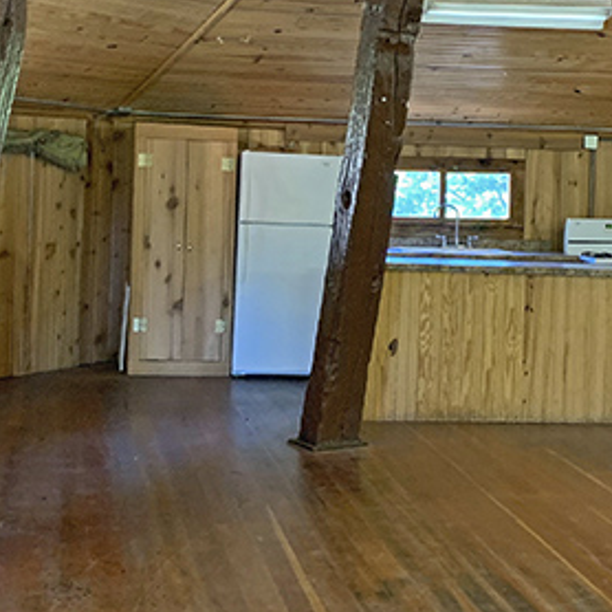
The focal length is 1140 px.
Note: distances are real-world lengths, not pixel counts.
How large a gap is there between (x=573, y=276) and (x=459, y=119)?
216 cm

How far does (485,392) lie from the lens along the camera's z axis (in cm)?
665

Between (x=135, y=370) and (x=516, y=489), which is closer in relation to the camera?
(x=516, y=489)

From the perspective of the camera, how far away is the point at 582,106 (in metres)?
8.13

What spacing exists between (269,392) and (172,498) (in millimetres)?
2341

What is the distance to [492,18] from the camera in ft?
20.9

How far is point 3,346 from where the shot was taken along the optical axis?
751 centimetres

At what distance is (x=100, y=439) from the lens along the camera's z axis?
5943 mm

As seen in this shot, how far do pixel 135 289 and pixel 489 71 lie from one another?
282 cm

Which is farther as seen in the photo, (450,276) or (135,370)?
(135,370)

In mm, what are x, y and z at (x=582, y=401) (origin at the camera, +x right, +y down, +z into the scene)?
(1623, 557, 6717)

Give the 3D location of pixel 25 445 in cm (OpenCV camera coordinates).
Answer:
(-138, 68, 575)

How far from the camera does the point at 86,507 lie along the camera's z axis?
4.78 m

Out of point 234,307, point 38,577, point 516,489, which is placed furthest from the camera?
point 234,307

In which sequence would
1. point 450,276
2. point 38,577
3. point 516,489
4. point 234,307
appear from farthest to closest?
point 234,307, point 450,276, point 516,489, point 38,577

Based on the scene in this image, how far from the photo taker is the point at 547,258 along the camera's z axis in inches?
295

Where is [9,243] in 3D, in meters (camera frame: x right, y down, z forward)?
(-1.89, -0.41, 7.34)

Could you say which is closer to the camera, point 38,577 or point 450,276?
point 38,577

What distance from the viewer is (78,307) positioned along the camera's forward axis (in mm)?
8089

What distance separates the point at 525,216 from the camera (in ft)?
28.3

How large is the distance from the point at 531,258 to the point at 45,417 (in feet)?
10.5

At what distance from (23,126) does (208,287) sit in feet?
5.33

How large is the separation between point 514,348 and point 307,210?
5.69 ft
